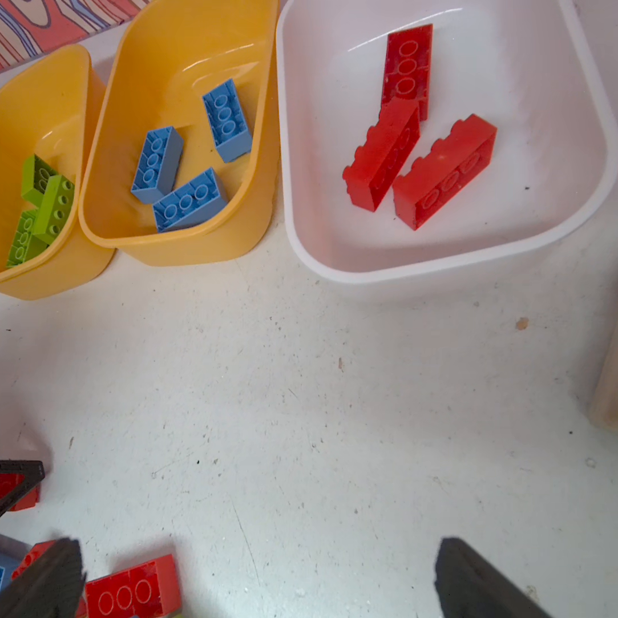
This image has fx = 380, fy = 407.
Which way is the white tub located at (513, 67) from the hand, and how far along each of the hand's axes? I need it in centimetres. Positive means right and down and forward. [+18.1, -12.5, +25.0]
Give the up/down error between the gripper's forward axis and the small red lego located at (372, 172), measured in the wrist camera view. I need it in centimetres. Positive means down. -6.5
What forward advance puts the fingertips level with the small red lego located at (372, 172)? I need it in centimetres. 21.3
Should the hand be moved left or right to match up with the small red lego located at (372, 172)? right
